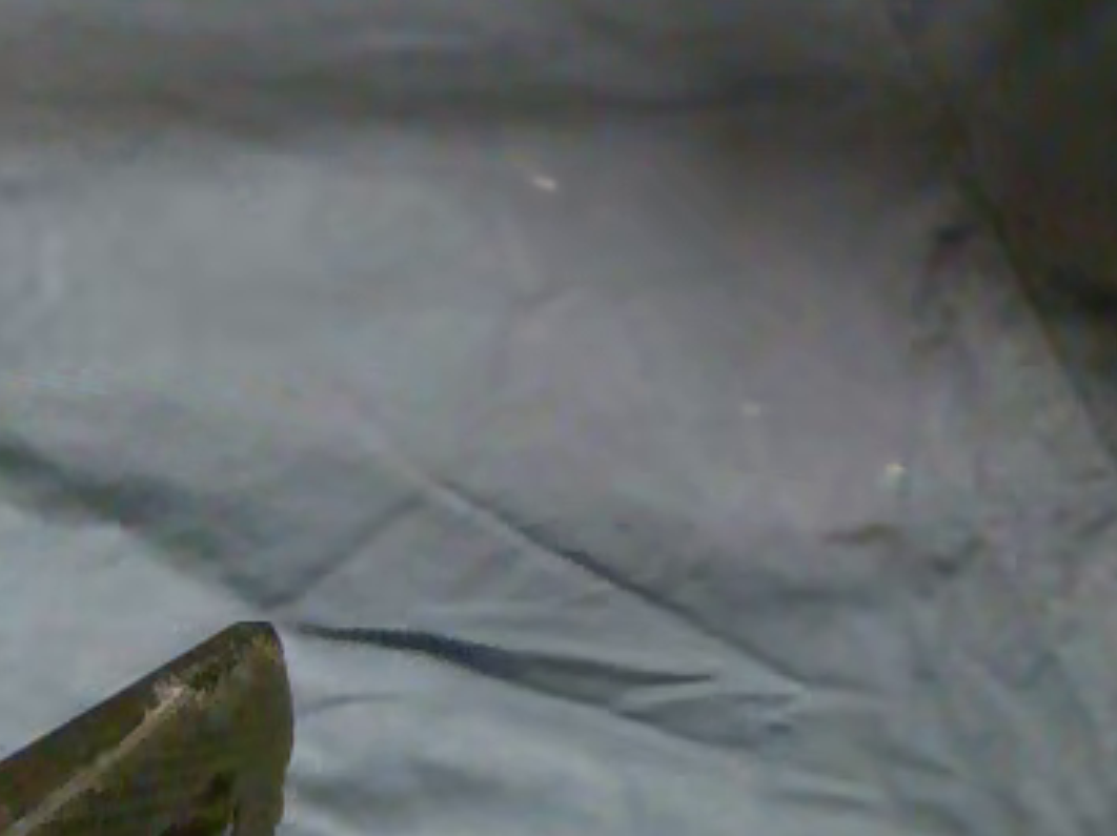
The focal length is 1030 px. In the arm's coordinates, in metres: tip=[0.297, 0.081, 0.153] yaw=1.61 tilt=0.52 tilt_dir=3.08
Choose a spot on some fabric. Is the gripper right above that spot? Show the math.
Fabric: at (386, 168)
Spot straight below the gripper: (681, 521)
Error right in the picture ≈ -0.077 m
Error up in the picture ≈ 0.089 m
Picture right, in the arm's axes = (cos(yaw), sin(yaw)) = (cos(1.61), sin(1.61)) = (-0.039, 0.999)
Picture up, in the arm's axes = (-sin(yaw), cos(yaw)) = (-0.999, -0.039)
Move = error right × picture right + error up × picture up = -0.077 × (-0.039, 0.999) + 0.089 × (-0.999, -0.039) = (-0.086, -0.080) m
New position = tip + move = (0.297, 0.081) + (-0.086, -0.080) = (0.211, 0.001) m
Distance to move = √((-0.086)² + (-0.080)²) = 0.117 m
Lined up (within 0.02 m)? 0.117 ≥ 0.02, so no
